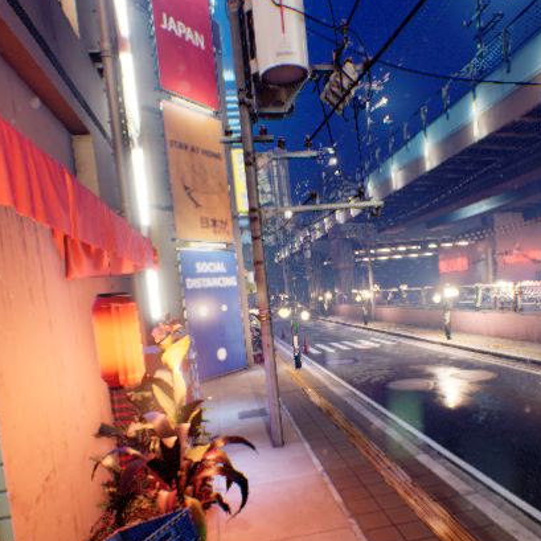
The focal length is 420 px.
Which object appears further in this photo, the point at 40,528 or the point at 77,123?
the point at 77,123

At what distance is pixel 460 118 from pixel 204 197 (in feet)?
51.1

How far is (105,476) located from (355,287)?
137 ft

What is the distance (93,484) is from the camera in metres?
4.60

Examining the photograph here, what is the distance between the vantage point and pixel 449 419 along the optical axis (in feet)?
27.2

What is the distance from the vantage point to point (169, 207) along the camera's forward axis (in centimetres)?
1405

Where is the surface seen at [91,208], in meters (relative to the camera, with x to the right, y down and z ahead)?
(-1.00, -0.33, 2.50)

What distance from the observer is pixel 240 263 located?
16.3 m

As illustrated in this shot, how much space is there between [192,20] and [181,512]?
53.3ft

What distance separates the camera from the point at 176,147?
14327 mm

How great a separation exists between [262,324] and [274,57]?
4.17 m

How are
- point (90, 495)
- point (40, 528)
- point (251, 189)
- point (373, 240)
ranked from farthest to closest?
point (373, 240)
point (251, 189)
point (90, 495)
point (40, 528)

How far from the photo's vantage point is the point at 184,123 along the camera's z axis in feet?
48.3

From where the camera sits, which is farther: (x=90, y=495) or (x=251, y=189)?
(x=251, y=189)

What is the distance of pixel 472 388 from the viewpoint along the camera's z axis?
34.5 ft

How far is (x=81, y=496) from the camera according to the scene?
4.21m

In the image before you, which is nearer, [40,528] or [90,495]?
[40,528]

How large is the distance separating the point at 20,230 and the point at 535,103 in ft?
65.8

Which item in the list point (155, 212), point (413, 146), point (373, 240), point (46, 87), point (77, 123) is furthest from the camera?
point (373, 240)

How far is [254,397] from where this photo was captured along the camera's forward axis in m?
11.2

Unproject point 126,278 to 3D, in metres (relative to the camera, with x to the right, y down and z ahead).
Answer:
(-2.60, 0.19, 7.86)

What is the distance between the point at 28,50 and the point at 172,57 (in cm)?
1099

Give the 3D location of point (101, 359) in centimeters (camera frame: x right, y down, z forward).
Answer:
(-172, 93, 434)
